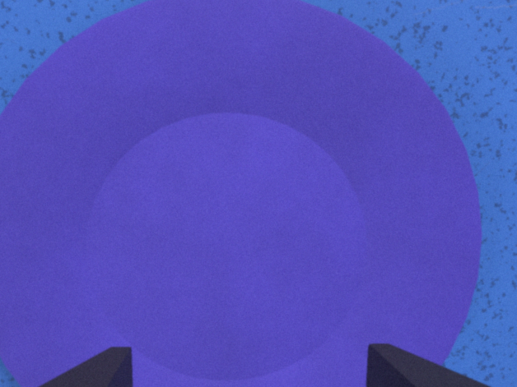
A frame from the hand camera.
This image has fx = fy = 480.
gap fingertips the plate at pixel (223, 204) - 92 mm
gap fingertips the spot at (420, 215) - 116 mm
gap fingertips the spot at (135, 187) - 105 mm
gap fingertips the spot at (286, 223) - 92 mm
